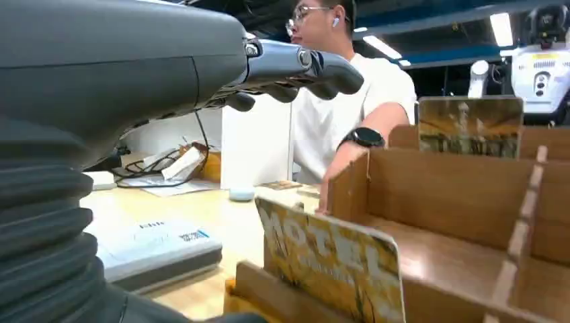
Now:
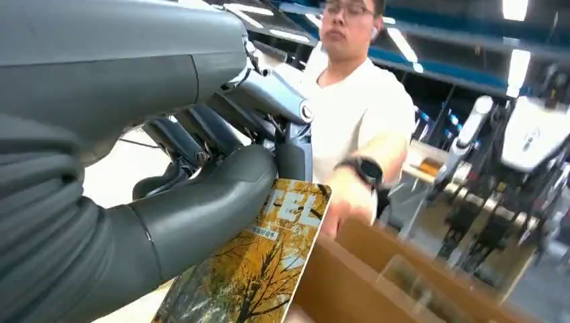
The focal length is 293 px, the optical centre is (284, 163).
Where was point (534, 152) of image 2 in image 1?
[549, 97]
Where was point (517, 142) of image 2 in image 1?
[529, 92]
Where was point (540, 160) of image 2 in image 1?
[559, 103]
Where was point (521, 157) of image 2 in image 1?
[538, 105]
